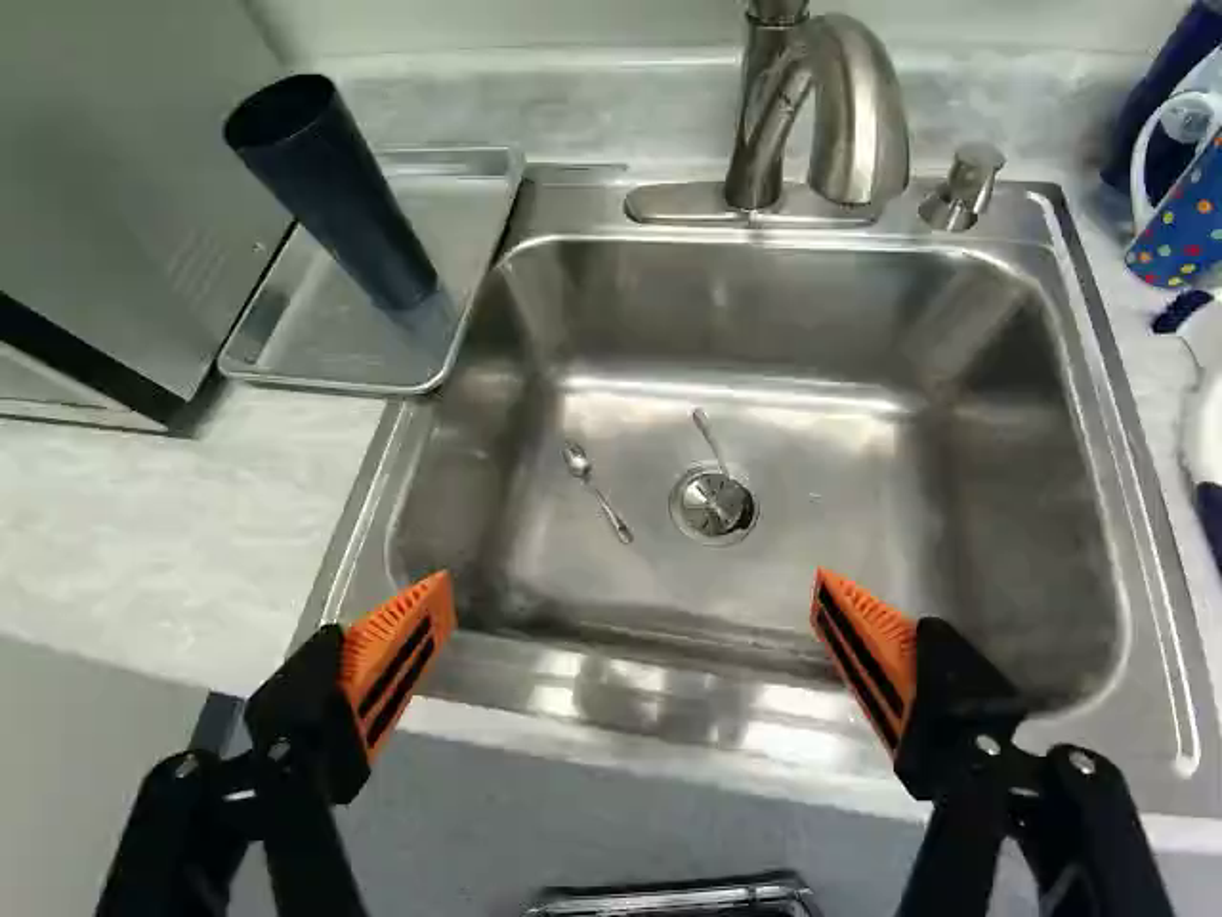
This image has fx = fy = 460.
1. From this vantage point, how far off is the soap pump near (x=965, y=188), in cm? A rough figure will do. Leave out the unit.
40
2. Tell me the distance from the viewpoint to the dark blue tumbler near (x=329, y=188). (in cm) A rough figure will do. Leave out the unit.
34
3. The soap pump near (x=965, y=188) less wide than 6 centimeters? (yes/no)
Yes.
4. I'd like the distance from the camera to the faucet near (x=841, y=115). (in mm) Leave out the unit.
226
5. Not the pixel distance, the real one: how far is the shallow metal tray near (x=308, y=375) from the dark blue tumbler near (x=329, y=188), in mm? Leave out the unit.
173
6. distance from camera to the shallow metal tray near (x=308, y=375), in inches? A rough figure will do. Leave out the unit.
17
